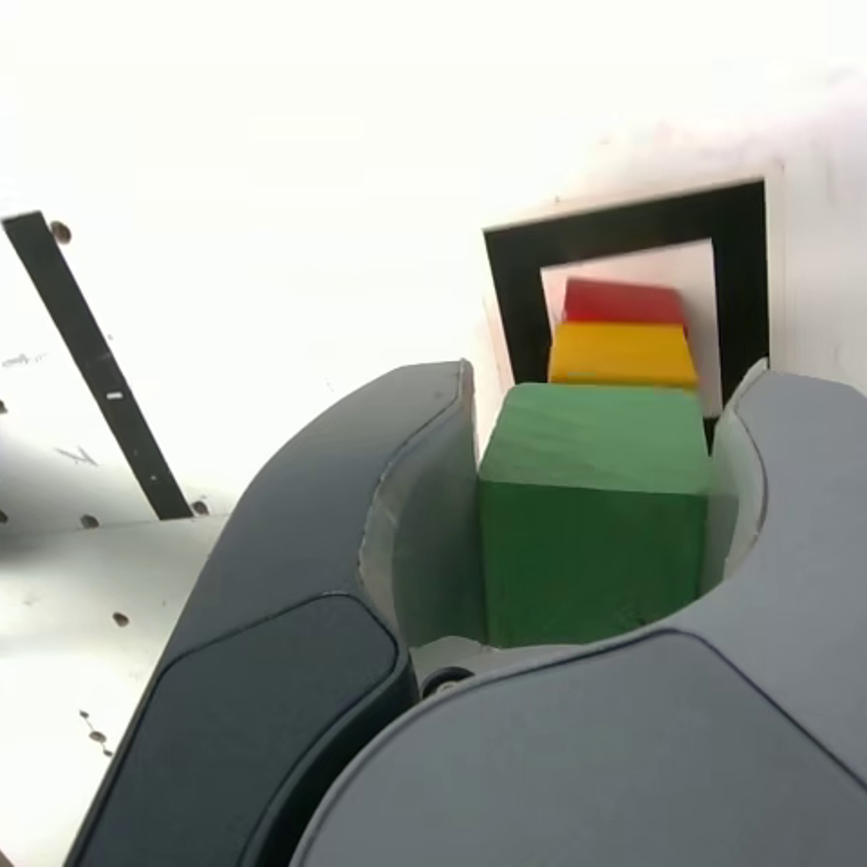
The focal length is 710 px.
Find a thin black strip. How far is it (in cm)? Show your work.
Pixel: (29, 233)
Opposite edges: (19, 215), (176, 516)
Apparent size = √((176 - 19)² + (516 - 215)²) = 339 px
Real size ≈ 14.7 cm
Depth = focal length · real size / apparent size = 710 · 14.7 / 339 = 30.8 cm
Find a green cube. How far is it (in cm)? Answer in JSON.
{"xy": [578, 540], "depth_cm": 11.6}
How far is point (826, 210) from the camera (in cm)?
23.7
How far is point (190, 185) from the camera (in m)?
0.262
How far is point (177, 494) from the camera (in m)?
0.337
